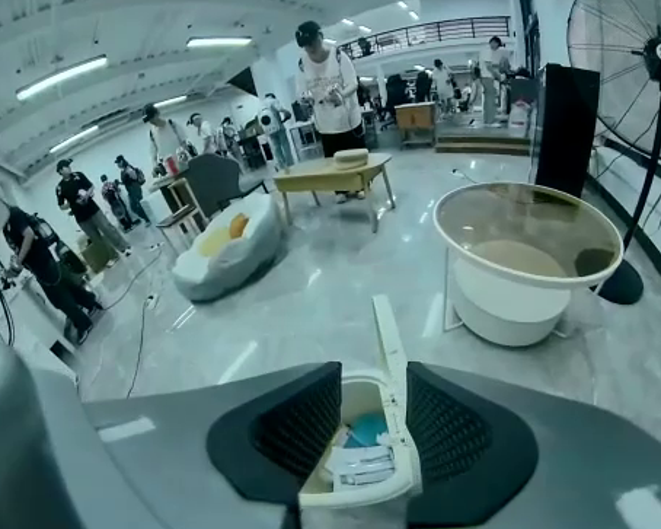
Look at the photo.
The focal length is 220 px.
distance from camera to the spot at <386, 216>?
165 cm
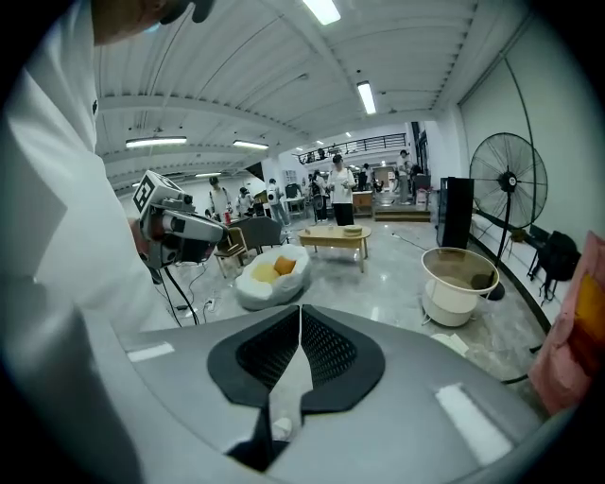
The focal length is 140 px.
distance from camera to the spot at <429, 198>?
302 cm
